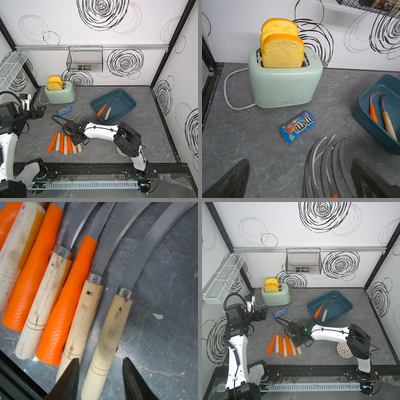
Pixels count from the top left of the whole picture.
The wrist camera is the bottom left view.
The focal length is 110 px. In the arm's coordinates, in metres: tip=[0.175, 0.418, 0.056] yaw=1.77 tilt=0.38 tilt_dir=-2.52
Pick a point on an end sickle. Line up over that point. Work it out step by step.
End sickle: pixel (108, 335)
Going straight down, the gripper lands at: (105, 349)
Error right in the image ≈ 0.003 m
Error up in the image ≈ 0.015 m
Image right, in the arm's axes = (cos(yaw), sin(yaw)) = (cos(1.77), sin(1.77)) = (-0.198, 0.980)
Image up, in the arm's axes = (-sin(yaw), cos(yaw)) = (-0.980, -0.198)
Move = error right × image right + error up × image up = 0.003 × (-0.198, 0.980) + 0.015 × (-0.980, -0.198) = (-0.015, 0.000) m
Target = tip + move = (0.175, 0.418) + (-0.015, 0.000) = (0.160, 0.418) m
Length of the move = √((-0.015)² + 0.000²) = 0.015 m
Lined up to begin with (within 0.02 m)? 0.015 < 0.02, so yes
